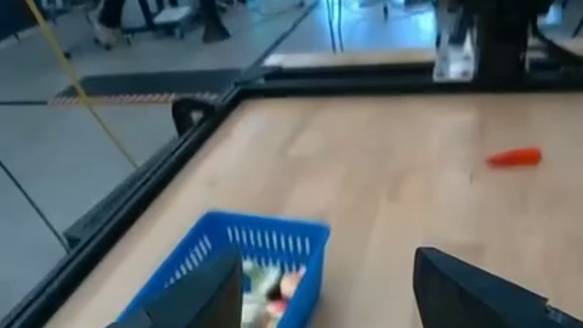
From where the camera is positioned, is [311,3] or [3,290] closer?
[3,290]

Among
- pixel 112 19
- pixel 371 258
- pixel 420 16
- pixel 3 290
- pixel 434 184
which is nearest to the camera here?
pixel 371 258

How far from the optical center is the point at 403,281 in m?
0.362

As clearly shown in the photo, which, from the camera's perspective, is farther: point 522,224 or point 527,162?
point 527,162

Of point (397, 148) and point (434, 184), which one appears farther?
point (397, 148)

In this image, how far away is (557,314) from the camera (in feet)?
0.232

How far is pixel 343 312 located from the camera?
0.346 meters

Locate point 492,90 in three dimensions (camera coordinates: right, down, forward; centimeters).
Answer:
(25.5, -9.2, 59.7)

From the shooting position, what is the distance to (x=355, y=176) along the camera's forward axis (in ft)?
1.618

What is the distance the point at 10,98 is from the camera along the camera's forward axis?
3.583 m

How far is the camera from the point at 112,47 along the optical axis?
164.45 inches

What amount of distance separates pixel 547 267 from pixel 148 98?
2.961 meters

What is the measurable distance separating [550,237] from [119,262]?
0.386 metres

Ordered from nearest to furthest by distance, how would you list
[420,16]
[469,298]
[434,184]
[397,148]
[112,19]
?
1. [469,298]
2. [434,184]
3. [397,148]
4. [420,16]
5. [112,19]

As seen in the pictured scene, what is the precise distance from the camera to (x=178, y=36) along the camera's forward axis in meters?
4.118

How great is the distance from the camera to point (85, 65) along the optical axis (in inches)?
155.01

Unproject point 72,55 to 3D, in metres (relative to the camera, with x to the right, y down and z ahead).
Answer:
(-1.992, -0.983, 4.269)

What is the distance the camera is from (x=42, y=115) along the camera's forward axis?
10.540 ft

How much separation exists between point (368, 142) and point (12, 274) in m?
1.797

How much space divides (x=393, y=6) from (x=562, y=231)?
3.545 metres

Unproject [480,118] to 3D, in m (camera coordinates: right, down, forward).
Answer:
(0.222, -0.053, 0.550)

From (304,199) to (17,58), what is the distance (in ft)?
16.445

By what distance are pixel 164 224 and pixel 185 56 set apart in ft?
10.923
